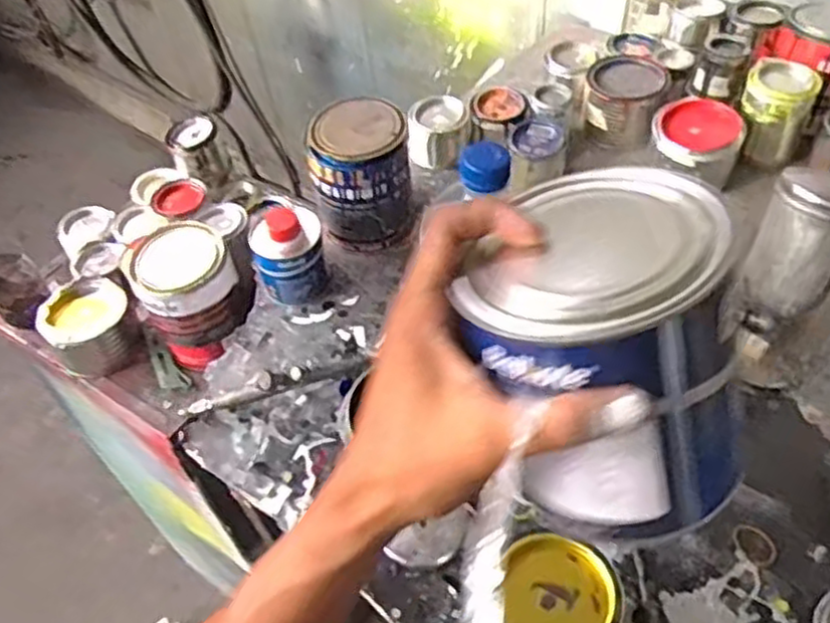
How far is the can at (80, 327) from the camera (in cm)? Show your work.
Edge pixels: (35, 327), (138, 327)
True span ≈ 12.6 cm
Span in the image = 138 - 35 = 103 px
Focal length ≈ 740 px
Distance = focal length × true span / span in the image = 740 × 12.6 / 103 = 90.5 cm
